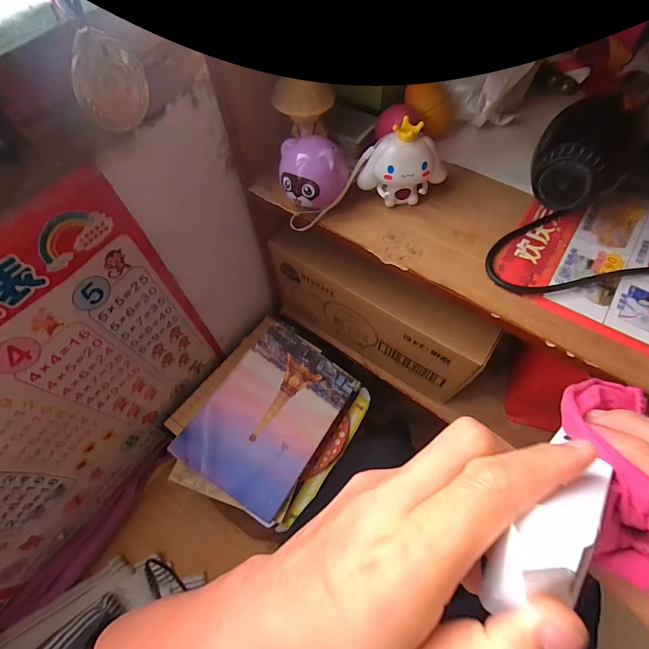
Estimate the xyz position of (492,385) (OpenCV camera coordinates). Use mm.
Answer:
(282, 103, 579)

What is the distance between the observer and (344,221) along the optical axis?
382 millimetres

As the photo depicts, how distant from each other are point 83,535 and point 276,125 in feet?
2.197

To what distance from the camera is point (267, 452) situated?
523mm

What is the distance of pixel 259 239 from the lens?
0.511 meters

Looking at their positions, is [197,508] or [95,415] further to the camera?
[197,508]

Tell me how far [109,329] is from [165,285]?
8.1 centimetres

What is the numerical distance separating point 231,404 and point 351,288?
10.16 inches

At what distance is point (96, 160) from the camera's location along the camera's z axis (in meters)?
0.292

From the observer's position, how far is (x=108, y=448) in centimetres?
50.7

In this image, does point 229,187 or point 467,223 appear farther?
point 229,187

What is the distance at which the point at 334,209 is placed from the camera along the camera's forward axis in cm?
38.5

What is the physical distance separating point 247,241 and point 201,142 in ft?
0.528

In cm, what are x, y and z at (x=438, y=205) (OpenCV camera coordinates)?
(12.6, -13.2, 38.1)

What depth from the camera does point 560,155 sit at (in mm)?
295

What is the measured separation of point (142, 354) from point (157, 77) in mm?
314

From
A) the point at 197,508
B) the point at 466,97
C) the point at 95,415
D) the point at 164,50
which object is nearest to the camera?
the point at 164,50

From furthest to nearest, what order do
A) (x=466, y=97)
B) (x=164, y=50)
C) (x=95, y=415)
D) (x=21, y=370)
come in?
(x=95, y=415) → (x=466, y=97) → (x=21, y=370) → (x=164, y=50)

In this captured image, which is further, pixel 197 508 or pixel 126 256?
pixel 197 508

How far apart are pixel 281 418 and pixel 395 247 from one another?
12.88 inches

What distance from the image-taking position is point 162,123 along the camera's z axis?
32.5 cm

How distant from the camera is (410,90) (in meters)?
0.407

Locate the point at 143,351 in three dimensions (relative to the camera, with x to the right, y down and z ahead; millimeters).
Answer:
(-240, 36, 456)
